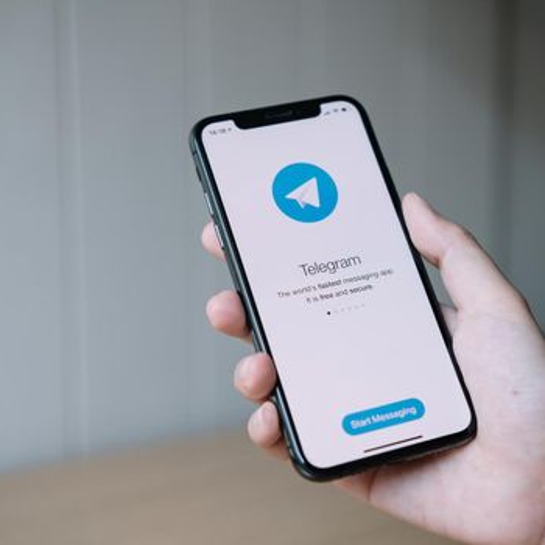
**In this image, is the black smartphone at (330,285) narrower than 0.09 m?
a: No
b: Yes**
b

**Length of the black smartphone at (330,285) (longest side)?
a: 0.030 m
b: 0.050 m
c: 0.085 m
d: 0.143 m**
d

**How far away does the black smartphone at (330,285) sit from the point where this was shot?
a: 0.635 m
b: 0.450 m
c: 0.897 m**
a

